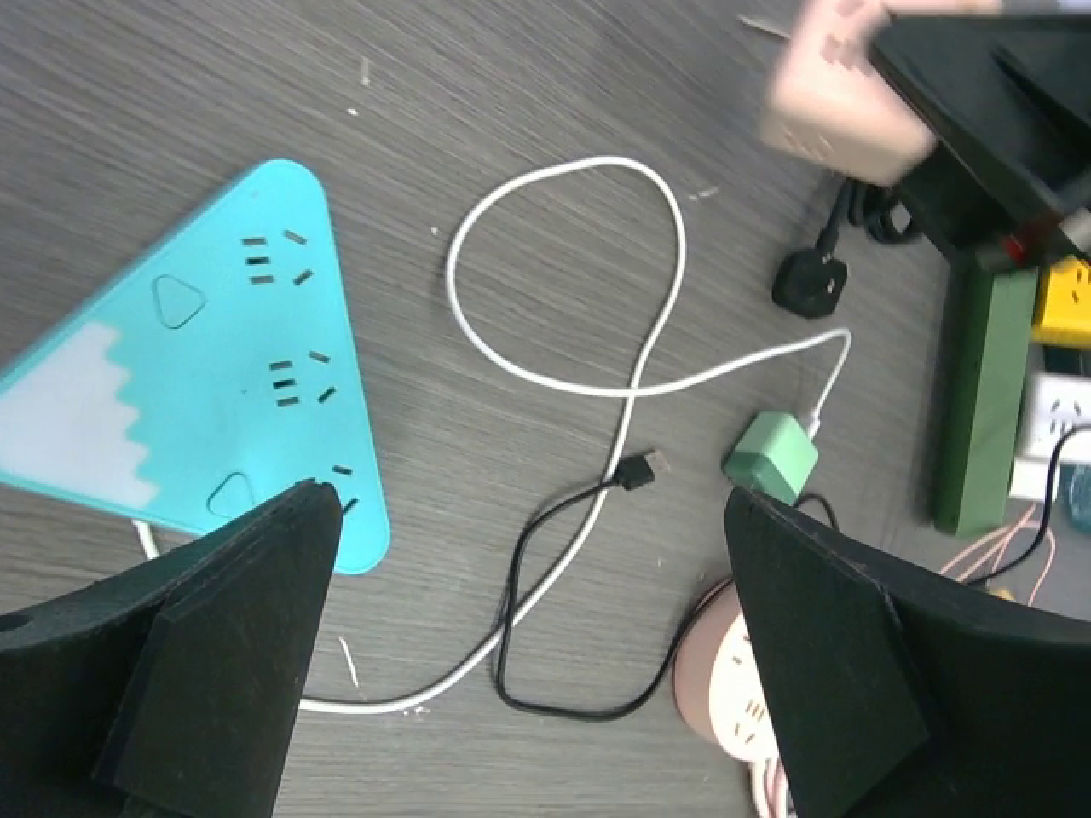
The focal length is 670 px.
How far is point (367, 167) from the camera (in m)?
0.270
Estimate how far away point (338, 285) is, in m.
0.239
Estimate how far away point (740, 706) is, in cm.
36.5
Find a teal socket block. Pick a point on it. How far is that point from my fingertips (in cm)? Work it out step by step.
Where the fingertips would meet: pixel (532, 494), depth ≈ 14.9 cm
Teal socket block: pixel (774, 455), depth ≈ 36.7 cm
Ahead = object depth - fingertip depth = 36.7 - 14.9 = 21.8 cm
Right of the fingertips ≈ 12.8 cm
Down from the fingertips ≈ 0.5 cm
Total distance = √(ahead² + right² + down²) = √(21.8² + 12.8² + 0.5²) = 25.3 cm
